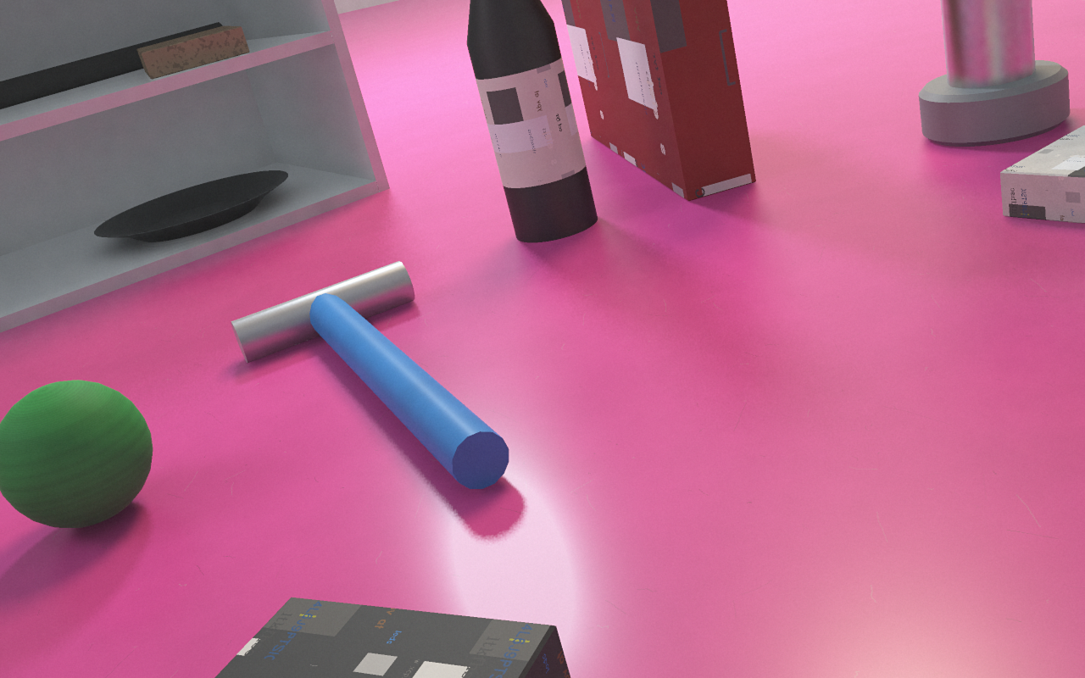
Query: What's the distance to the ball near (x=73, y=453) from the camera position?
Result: 44 centimetres.
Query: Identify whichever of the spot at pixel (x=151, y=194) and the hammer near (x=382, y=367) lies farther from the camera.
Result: The spot at pixel (x=151, y=194).
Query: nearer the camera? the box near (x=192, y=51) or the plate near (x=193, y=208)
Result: The box.
